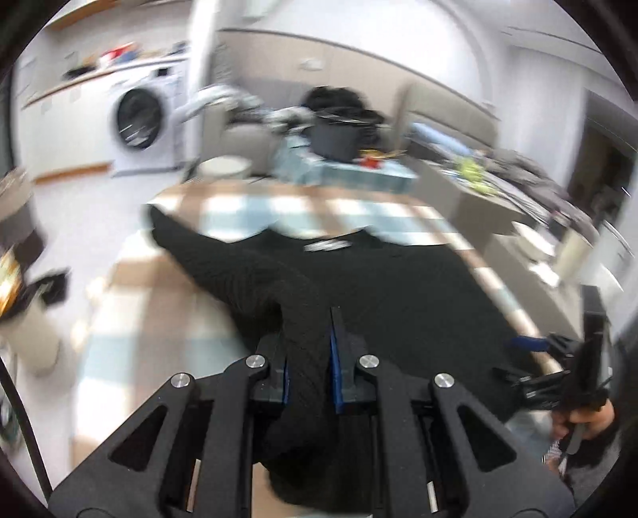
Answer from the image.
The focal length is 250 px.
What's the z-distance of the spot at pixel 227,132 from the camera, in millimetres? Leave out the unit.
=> 1565
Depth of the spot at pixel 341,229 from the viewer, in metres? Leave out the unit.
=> 0.484
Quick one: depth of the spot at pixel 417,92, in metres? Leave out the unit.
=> 2.373
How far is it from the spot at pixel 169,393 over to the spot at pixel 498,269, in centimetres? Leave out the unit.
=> 66.7
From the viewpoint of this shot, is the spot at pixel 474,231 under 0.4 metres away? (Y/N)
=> N
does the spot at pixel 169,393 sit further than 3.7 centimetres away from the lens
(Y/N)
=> Y
